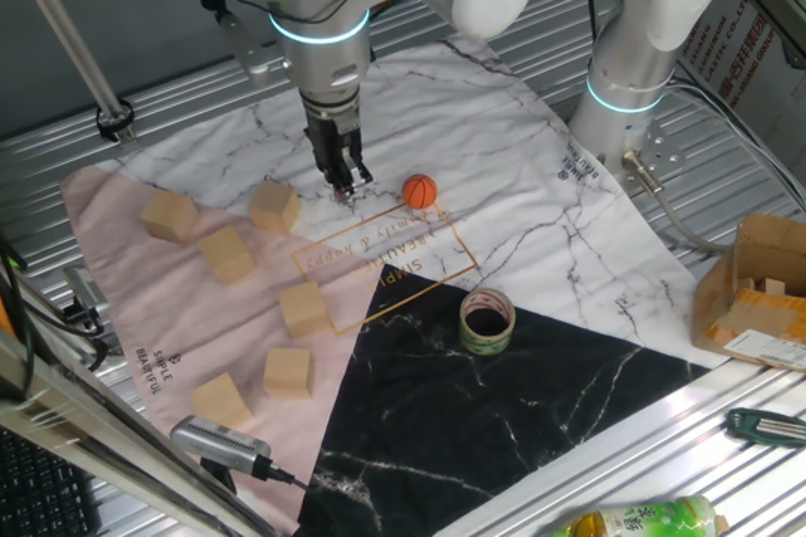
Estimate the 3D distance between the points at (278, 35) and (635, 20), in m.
0.50
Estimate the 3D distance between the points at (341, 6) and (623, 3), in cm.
46.1
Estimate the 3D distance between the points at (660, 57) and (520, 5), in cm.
40.1
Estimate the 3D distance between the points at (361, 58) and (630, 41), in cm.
43.3
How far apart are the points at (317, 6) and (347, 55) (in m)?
0.07
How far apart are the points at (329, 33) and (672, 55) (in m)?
0.55
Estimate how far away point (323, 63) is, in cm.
70.4
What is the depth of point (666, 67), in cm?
101.4
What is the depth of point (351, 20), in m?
0.68
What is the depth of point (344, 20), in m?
0.67
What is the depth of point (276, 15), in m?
0.67
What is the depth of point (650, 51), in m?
0.97
